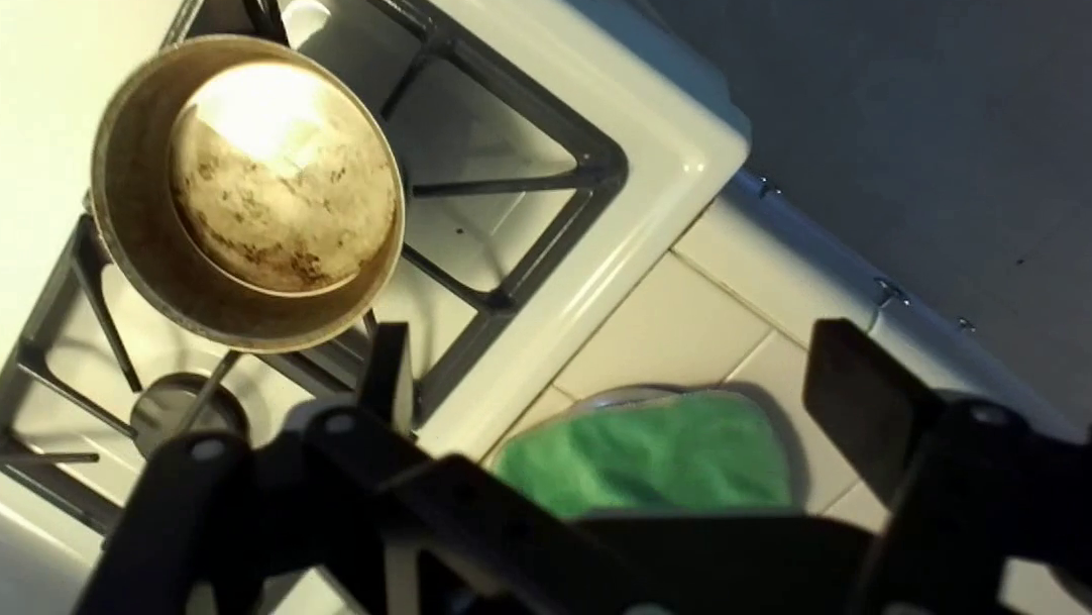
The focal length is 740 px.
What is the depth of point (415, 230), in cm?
48.1
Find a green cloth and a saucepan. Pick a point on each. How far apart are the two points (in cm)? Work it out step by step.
Green cloth: pixel (686, 454), depth ≈ 43.6 cm
Saucepan: pixel (251, 202), depth ≈ 42.7 cm
Difference in the image plane ≈ 29.4 cm
Depth difference = 43.6 - 42.7 = 0.9 cm
Straight-line distance = sqrt(difference in the image plane^2 + depth difference^2) = sqrt(29.4^2 + 0.9^2) = 29.4 cm
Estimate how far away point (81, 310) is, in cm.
52.5
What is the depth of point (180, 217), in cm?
43.3
